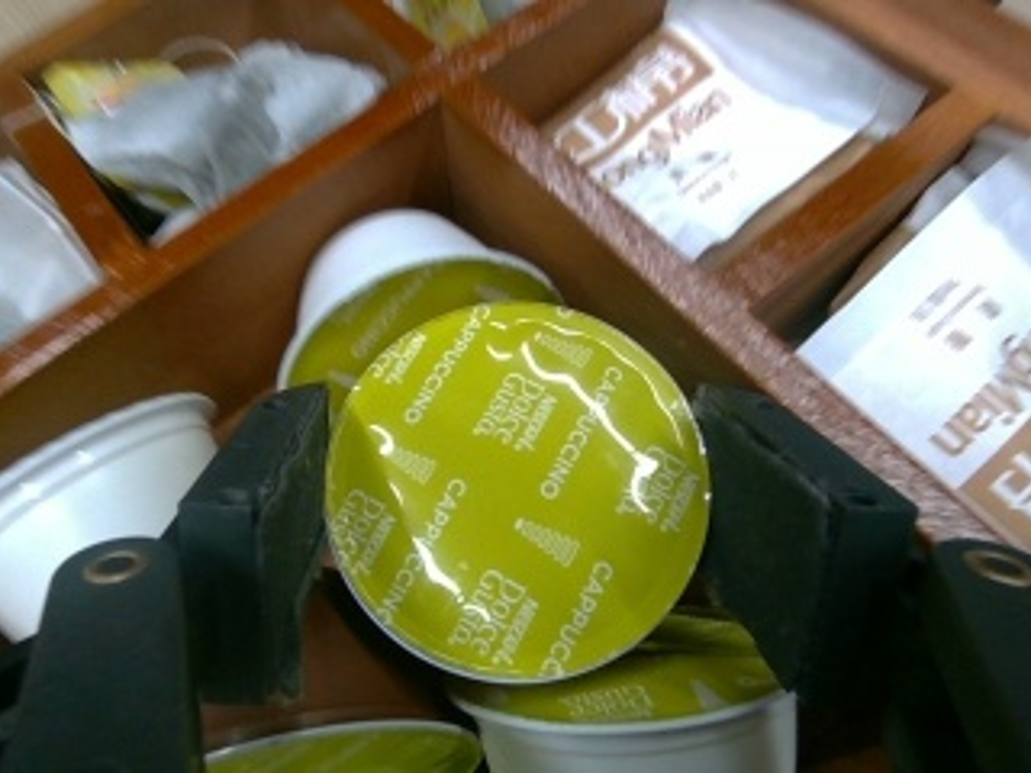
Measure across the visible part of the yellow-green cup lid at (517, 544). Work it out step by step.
Actual span ~ 4.6 cm
Edge pixels: (517, 304), (517, 681)
Span in pixels = 681 - 304 = 377 px
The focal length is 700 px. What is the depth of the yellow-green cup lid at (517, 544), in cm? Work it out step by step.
Distance from the camera = focal length * actual span / span in pixels = 700 * 4.6 / 377 = 8.5 cm
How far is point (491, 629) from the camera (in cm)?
7.9
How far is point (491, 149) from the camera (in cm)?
11.9
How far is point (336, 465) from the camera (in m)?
0.087
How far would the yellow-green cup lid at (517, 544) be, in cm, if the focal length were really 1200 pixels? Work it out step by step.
Distance from the camera = focal length * actual span / span in pixels = 1200 * 4.6 / 377 = 14.6 cm
